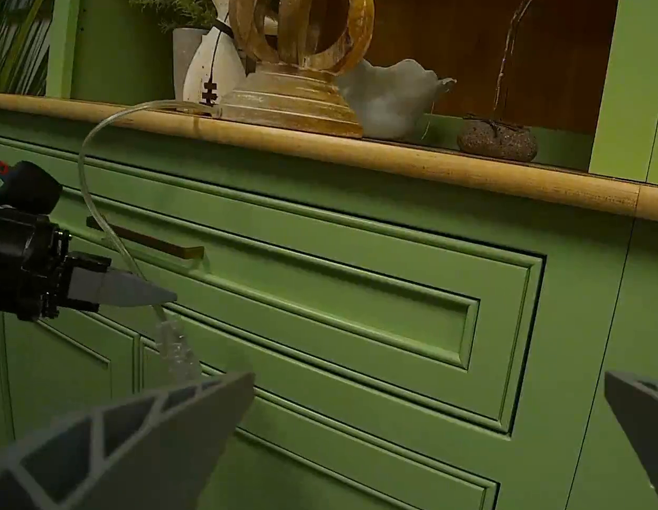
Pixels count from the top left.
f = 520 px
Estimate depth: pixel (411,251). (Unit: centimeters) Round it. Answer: About 39 cm.
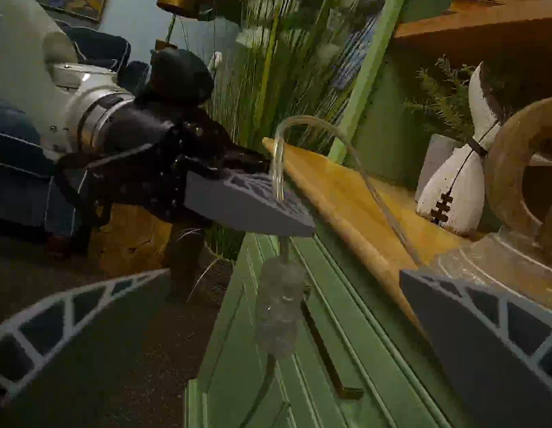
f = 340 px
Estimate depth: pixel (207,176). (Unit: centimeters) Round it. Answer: About 20 cm.
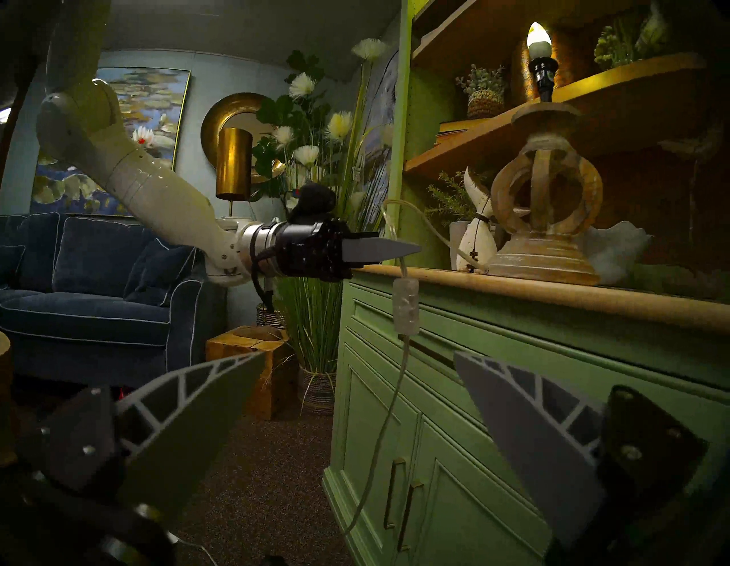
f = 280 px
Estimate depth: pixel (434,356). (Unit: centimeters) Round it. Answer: About 41 cm.
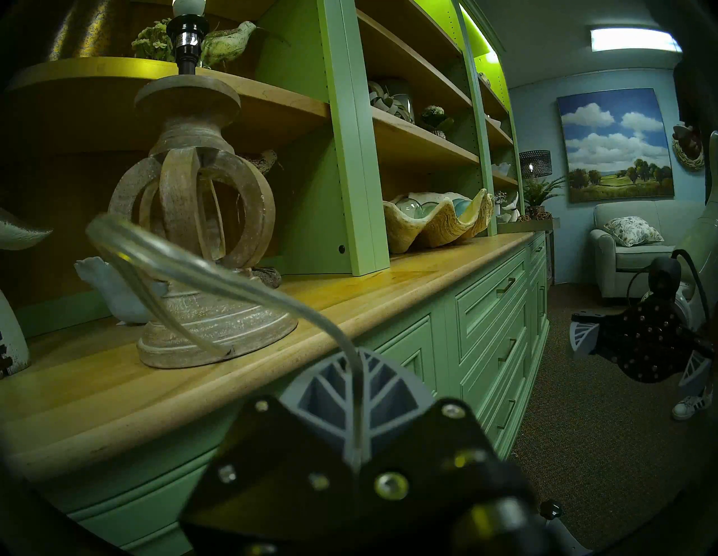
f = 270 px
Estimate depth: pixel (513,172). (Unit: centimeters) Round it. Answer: About 177 cm.
